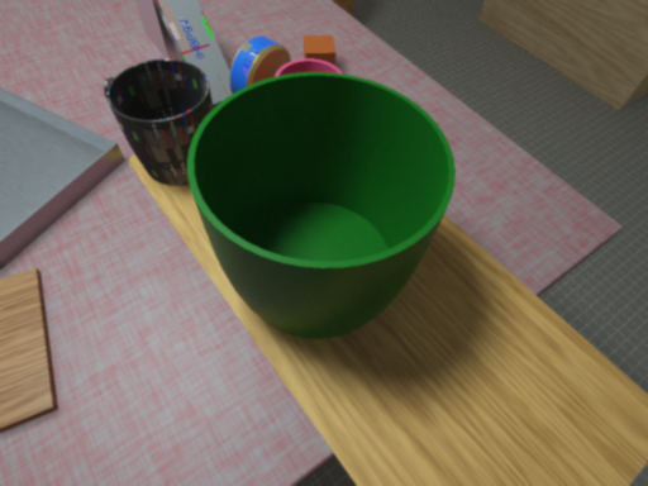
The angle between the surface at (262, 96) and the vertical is 0°.
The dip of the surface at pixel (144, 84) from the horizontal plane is 89°.
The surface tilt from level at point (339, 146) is 86°.
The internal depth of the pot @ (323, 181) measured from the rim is 15.2 cm.
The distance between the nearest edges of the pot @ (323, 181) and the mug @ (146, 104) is 7.3 cm.
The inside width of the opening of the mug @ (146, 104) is 9.5 cm.
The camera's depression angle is 56°.
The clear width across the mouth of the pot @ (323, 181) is 18.1 cm.
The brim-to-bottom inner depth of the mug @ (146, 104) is 9.4 cm.
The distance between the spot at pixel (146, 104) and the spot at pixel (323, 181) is 22.2 cm.
